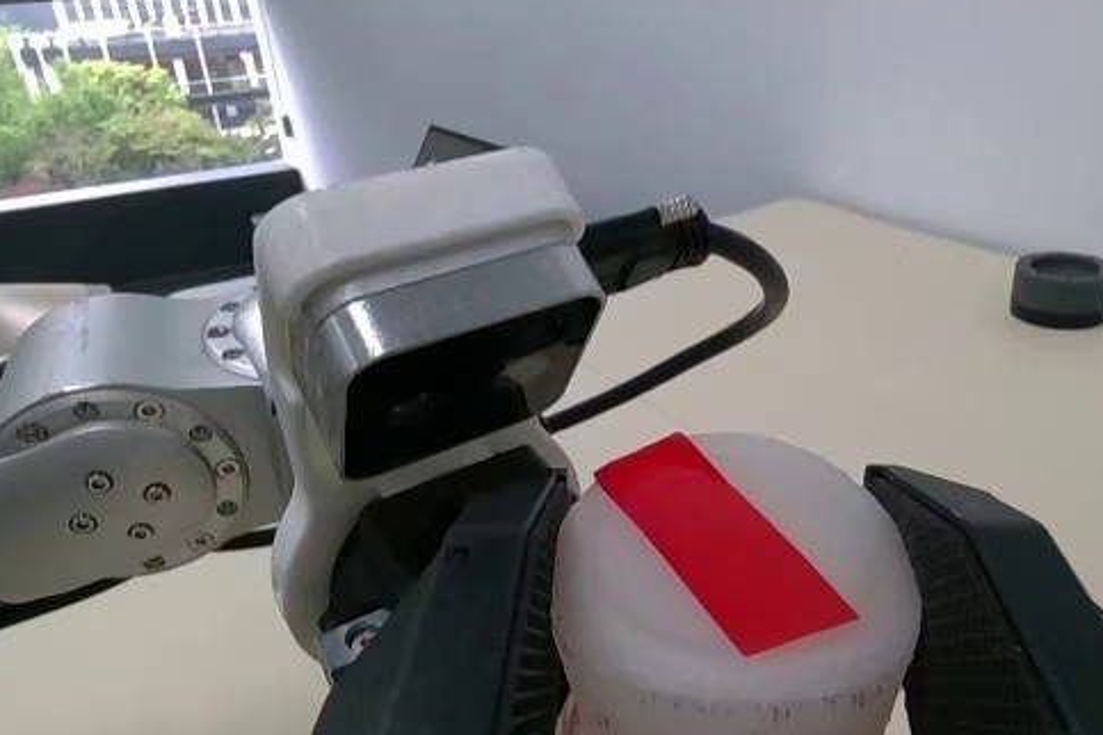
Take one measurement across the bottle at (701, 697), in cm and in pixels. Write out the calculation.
Real size ≈ 2.9 cm
Edges: (572, 695), (894, 701)
Size in pixels = √((894 - 572)² + (701 - 695)²) = 322 px
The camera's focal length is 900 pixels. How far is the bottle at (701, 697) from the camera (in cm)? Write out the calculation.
Distance = focal length · real size / size in pixels = 900 · 2.9 / 322 = 8.1 cm
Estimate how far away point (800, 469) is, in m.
0.094
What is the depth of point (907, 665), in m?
0.082
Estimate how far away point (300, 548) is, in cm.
16.7
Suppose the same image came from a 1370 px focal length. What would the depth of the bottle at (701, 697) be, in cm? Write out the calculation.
Distance = focal length · real size / size in pixels = 1370 · 2.9 / 322 = 12.3 cm
